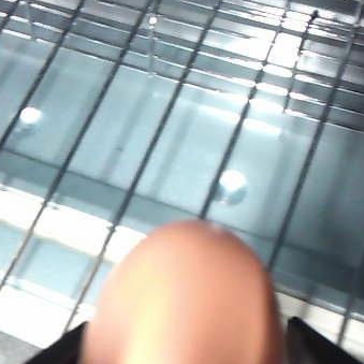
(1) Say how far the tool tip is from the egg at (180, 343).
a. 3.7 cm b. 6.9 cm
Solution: a
